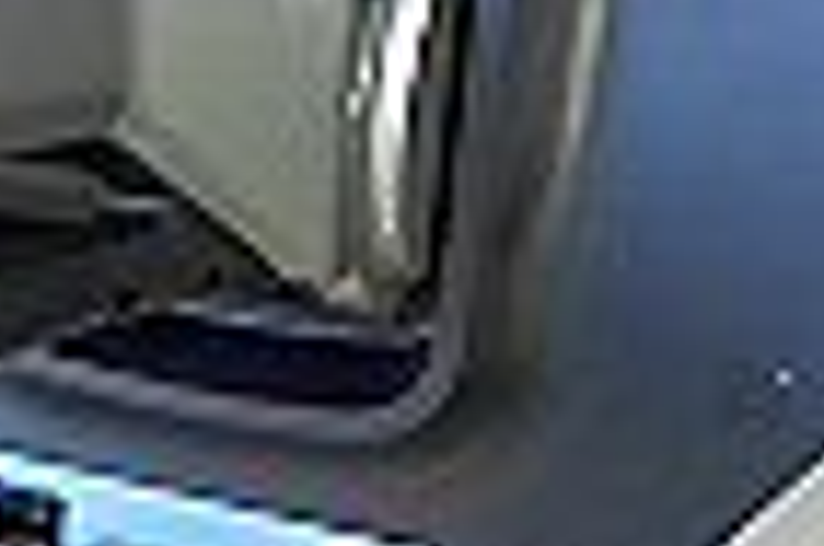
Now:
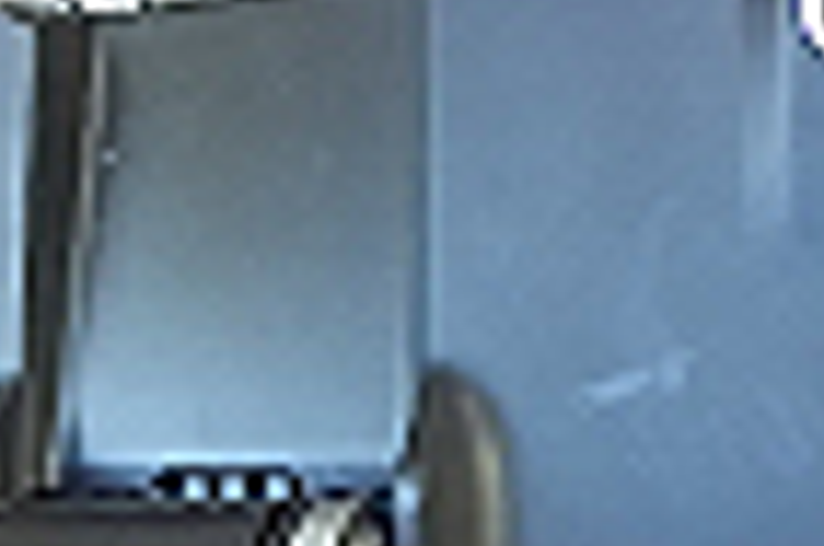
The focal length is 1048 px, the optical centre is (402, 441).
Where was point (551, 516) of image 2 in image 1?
out of view
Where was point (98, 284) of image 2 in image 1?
out of view
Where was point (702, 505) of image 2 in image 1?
out of view
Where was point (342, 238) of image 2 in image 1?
out of view
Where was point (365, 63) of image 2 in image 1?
out of view
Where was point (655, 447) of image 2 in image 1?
out of view
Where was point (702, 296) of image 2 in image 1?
out of view
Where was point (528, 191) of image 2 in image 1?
out of view
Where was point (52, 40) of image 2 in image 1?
out of view
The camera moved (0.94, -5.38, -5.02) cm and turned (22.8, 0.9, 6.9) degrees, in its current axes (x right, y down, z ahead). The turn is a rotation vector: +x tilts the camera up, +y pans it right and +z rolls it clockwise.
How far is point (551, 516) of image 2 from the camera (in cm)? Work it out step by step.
In image 1: out of view, so can't triangulate
Depth by eye ≈ 41.0 cm
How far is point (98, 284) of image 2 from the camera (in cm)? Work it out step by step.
In image 1: out of view, so can't triangulate
Depth by eye ≈ 53.0 cm
